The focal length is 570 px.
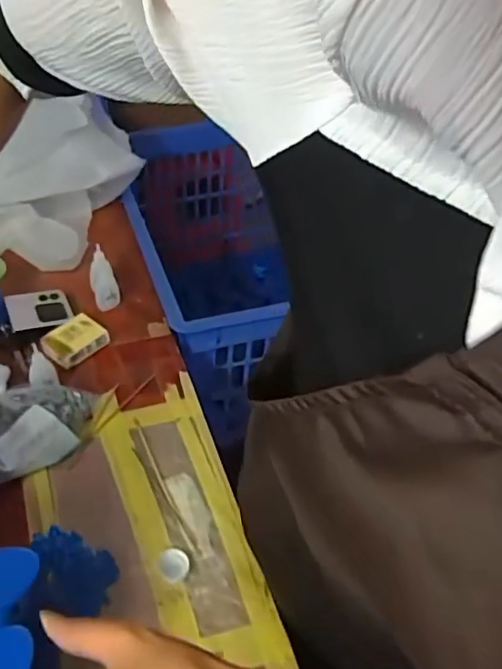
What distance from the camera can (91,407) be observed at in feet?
2.24

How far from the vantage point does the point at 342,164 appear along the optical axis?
0.17 m

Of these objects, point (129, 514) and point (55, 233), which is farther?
point (55, 233)

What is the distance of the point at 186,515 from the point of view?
595 mm

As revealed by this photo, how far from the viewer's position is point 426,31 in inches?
4.59

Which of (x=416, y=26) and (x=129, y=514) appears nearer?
(x=416, y=26)

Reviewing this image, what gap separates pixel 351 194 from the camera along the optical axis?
6.94 inches

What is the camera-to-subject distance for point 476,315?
0.16 m

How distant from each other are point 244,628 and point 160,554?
4.09 inches

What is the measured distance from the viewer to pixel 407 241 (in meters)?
0.17

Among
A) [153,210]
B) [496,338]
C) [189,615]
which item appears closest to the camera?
[496,338]

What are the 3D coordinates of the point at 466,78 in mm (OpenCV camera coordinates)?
(39, -49, 119)

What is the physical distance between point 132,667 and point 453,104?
0.896 ft

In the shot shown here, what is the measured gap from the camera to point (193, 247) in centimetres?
140.4

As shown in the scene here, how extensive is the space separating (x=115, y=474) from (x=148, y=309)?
0.30m

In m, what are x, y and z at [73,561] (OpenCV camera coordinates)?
(-0.180, 0.227, 0.540)

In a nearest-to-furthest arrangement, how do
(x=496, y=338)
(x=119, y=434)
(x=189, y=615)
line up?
(x=496, y=338) → (x=189, y=615) → (x=119, y=434)

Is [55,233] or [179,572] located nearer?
[179,572]

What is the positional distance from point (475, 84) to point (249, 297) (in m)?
1.33

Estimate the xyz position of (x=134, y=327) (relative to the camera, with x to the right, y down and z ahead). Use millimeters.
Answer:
(-176, -9, 814)

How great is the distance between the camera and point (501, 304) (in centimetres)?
15.0

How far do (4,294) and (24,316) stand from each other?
55 millimetres

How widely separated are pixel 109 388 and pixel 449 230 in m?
0.62
